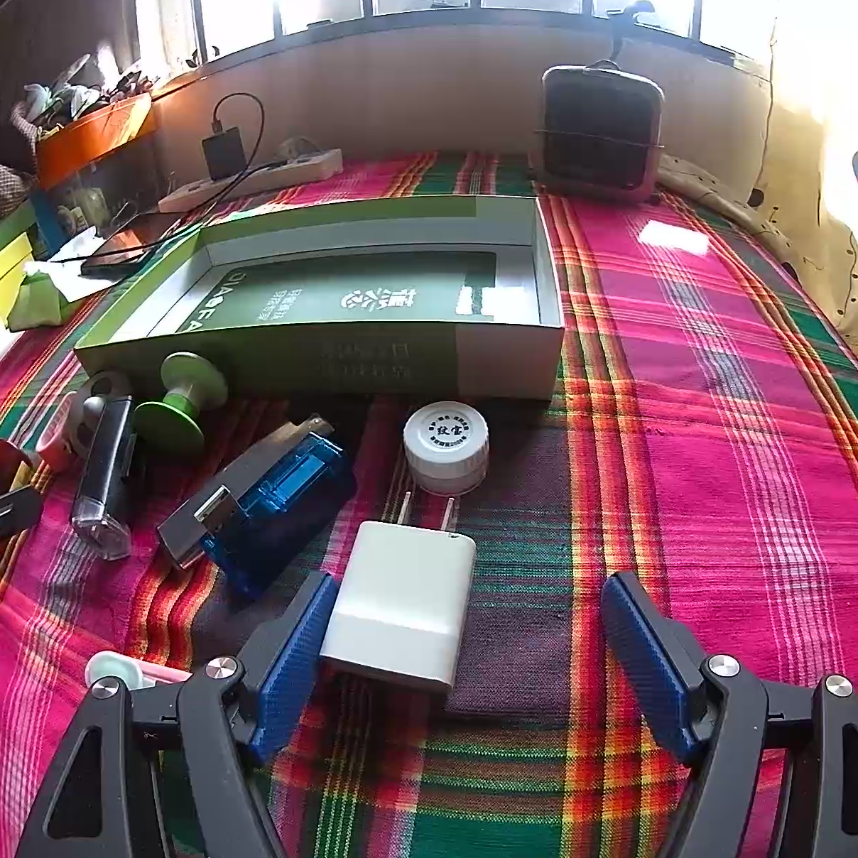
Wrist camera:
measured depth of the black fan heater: 28.6 centimetres
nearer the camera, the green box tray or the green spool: The green spool
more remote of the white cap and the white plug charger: The white cap
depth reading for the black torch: 11.9 centimetres
